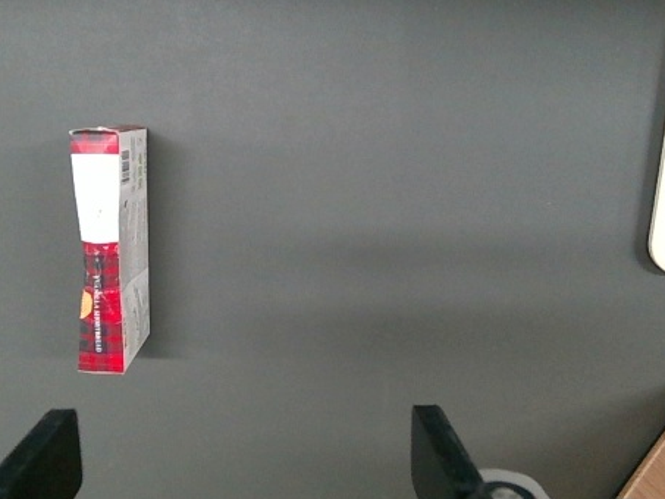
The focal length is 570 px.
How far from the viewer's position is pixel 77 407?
585 mm

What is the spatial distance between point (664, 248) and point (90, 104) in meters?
0.56

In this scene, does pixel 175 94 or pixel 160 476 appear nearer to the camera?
pixel 175 94

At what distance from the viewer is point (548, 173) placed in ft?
1.80

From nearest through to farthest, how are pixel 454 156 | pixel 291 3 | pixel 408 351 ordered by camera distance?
1. pixel 291 3
2. pixel 454 156
3. pixel 408 351

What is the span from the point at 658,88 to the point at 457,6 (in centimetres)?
20.2

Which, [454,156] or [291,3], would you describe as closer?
[291,3]

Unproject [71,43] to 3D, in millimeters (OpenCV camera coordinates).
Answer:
(-232, -183, 480)

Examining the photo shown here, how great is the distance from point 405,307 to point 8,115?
41.3 centimetres

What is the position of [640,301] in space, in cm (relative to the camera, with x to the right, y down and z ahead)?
(30.2, 5.1, 58.9)

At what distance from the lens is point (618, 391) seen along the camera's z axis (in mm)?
608

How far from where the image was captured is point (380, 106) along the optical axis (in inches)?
20.48

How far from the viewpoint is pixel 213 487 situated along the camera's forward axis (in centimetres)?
58.9

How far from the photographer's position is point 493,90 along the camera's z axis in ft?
1.73

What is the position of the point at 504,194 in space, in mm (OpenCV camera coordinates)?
(160, -52, 550)

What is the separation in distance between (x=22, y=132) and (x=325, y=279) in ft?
1.02

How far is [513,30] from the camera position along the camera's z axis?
51.7 cm

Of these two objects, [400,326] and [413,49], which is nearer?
[413,49]

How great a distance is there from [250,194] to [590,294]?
1.139 ft

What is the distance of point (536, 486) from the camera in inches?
25.97

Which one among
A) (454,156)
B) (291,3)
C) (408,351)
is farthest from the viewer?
(408,351)

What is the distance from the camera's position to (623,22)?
525 millimetres

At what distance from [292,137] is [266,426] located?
29.0 cm
